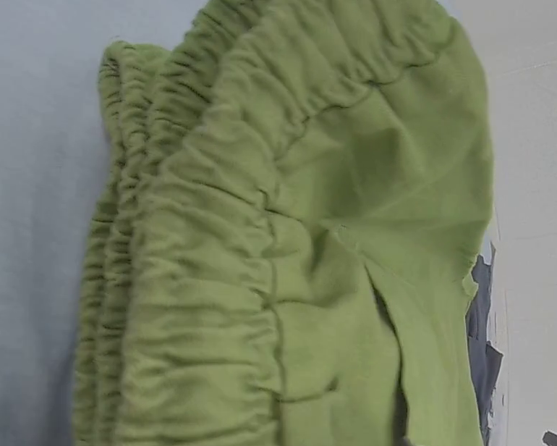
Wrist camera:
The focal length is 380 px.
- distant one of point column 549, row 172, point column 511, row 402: Point column 549, row 172
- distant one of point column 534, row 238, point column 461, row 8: Point column 461, row 8
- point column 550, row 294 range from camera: 81.8 centimetres
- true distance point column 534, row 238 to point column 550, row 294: 15.0 centimetres
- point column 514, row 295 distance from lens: 87.1 centimetres
